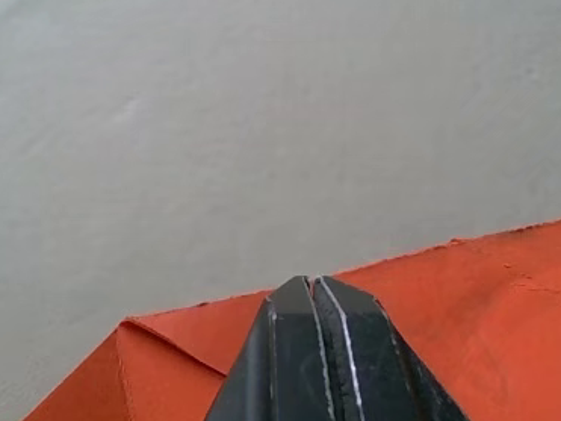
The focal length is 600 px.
**Question:** How far off is the point at (103, 156) from whoever took this picture?
**Answer:** 12.3cm

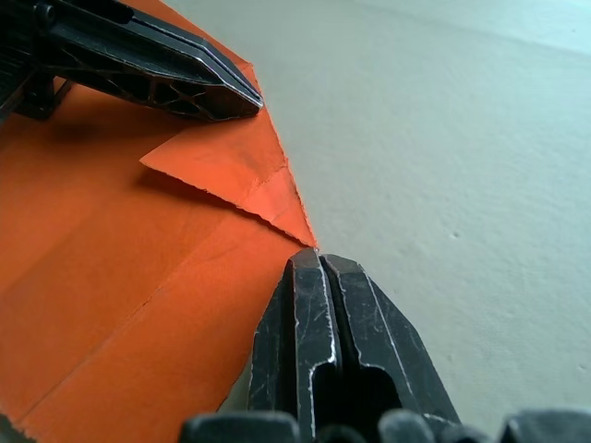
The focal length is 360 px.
**Question:** How far off is the point at (331, 53) from whoever took this picture?
**Answer:** 16.7cm

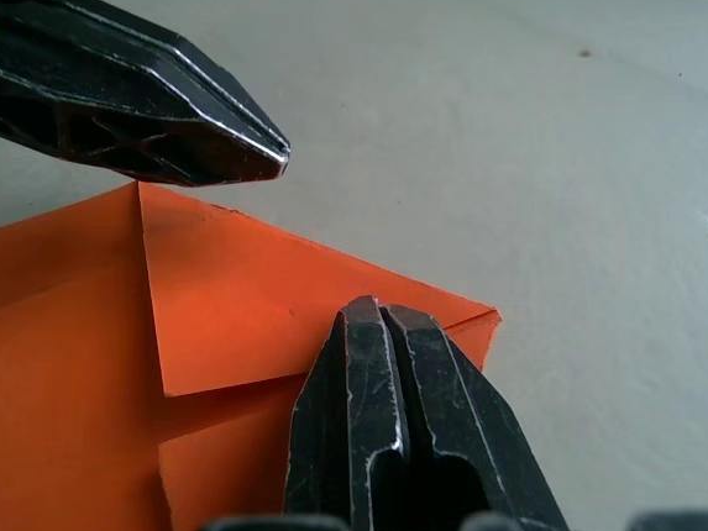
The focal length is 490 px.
**Question:** How far off is the point at (403, 394) from whoever took this picture?
**Answer:** 6.8cm

